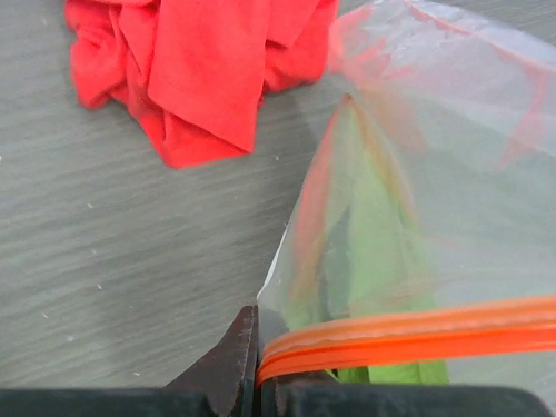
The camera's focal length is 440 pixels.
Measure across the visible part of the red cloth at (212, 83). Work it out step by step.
Real size: about 18.0 cm
Opposite edges: (75, 83), (305, 83)
Size in the image = 305 - 75 = 230 px
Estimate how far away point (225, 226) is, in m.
0.35
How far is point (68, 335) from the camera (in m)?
0.32
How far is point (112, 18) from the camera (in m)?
0.29
